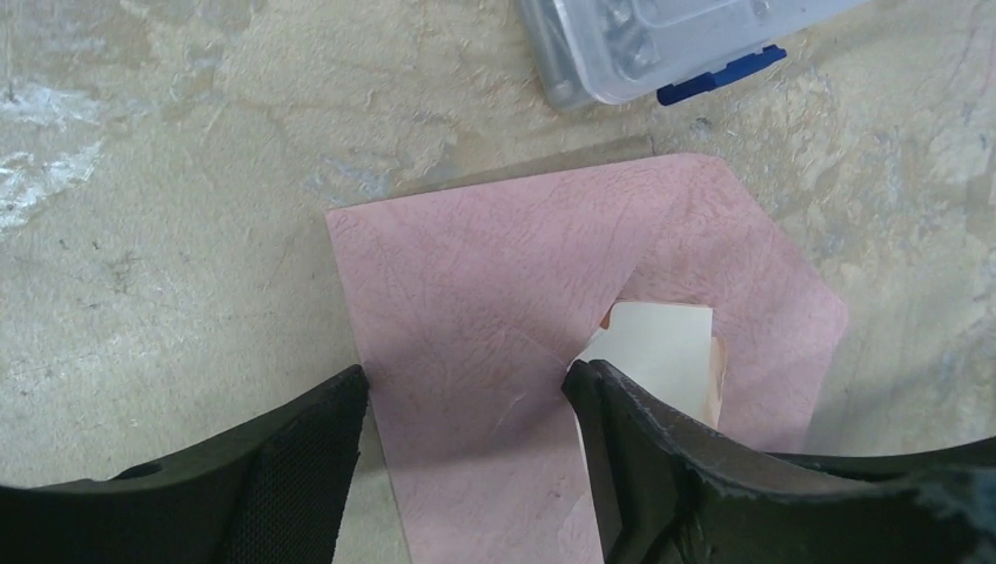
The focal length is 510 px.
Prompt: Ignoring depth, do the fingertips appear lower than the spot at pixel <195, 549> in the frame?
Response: no

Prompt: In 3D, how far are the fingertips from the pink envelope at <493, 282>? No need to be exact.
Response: ~0.03m

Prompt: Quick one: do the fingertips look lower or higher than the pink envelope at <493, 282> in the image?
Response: lower

